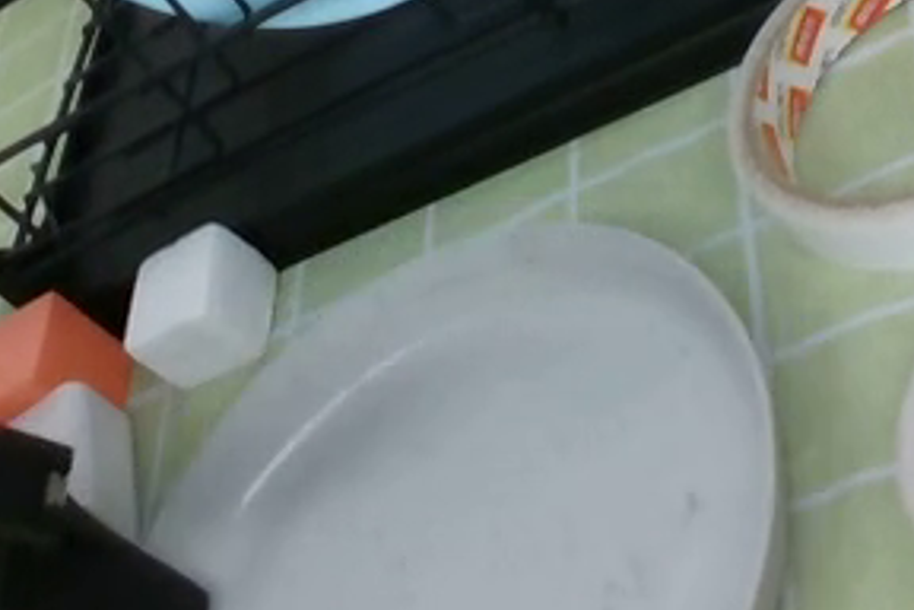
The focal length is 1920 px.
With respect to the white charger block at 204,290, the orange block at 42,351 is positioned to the left in the frame.
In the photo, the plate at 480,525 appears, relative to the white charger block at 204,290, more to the right.
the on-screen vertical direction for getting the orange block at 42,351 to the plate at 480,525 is down
